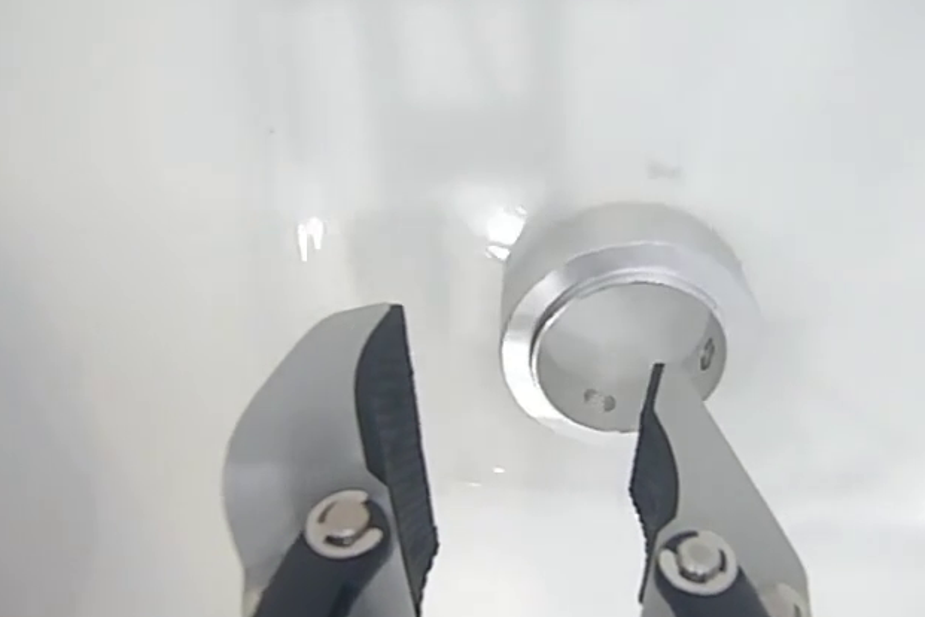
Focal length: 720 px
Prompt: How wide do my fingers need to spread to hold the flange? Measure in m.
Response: 0.047

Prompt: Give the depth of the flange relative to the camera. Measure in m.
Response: 0.135

